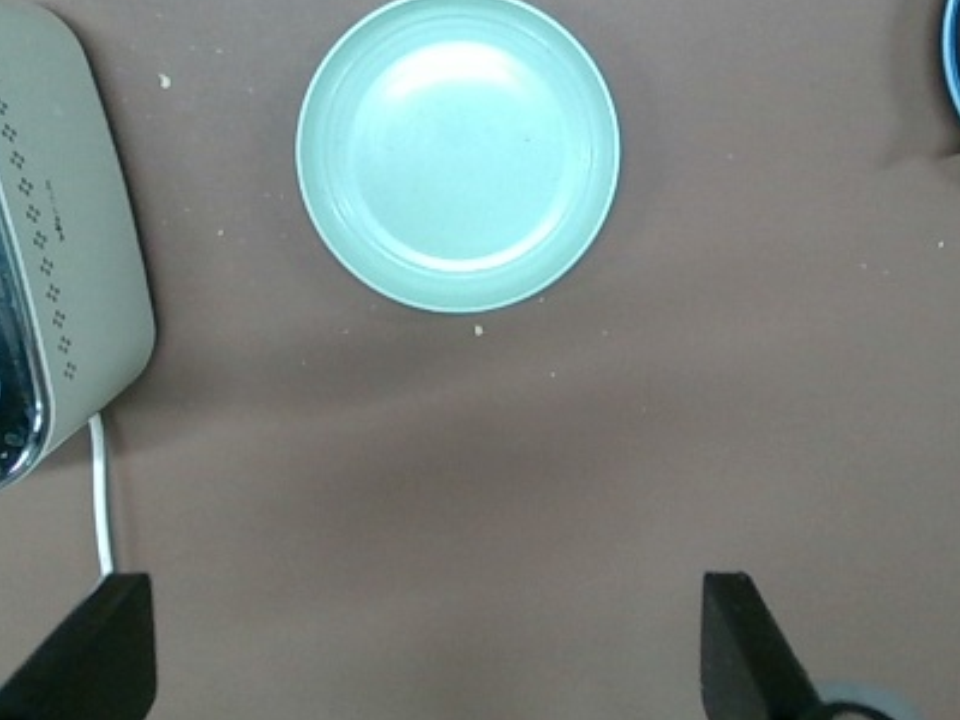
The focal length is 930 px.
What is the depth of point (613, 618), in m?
0.65
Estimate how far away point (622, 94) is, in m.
0.59
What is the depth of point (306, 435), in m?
0.62
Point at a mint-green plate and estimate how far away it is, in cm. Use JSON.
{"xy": [459, 140], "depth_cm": 58.8}
